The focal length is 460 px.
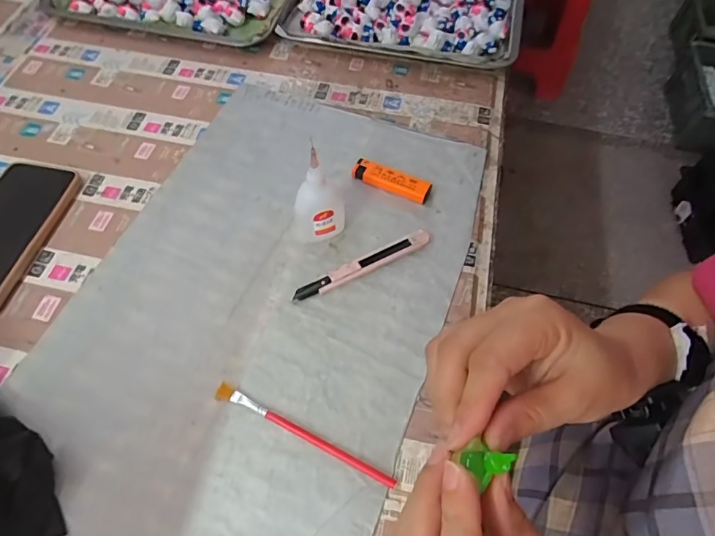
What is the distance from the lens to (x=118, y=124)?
0.511 m

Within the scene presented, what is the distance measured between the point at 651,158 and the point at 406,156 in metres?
1.342

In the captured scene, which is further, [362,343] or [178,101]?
[178,101]

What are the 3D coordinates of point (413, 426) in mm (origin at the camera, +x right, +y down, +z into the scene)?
(43, 120, 347)

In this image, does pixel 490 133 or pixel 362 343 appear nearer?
pixel 362 343

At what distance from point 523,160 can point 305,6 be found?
37.39 inches

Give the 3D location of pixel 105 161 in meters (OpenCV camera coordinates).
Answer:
(-0.263, -0.111, 0.478)

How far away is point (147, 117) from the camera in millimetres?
517

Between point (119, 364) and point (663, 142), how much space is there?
169.8 cm

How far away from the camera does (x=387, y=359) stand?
14.63 inches

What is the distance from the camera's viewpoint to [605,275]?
1.249 m

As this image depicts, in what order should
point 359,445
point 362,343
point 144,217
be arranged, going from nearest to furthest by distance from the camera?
1. point 359,445
2. point 362,343
3. point 144,217

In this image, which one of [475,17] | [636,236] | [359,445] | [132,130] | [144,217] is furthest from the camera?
[636,236]

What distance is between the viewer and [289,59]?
1.877ft

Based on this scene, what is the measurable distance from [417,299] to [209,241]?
0.201m

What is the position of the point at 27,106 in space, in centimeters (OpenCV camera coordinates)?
(-37.8, -18.5, 52.3)

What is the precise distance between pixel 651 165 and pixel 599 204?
25.2 cm

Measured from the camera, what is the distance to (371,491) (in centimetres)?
32.2

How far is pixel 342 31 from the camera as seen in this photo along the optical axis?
1.844 ft

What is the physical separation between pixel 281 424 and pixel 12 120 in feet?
1.524

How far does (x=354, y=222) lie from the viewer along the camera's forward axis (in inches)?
17.44

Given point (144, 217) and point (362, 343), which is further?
point (144, 217)

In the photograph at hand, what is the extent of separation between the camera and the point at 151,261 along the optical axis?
0.420 metres
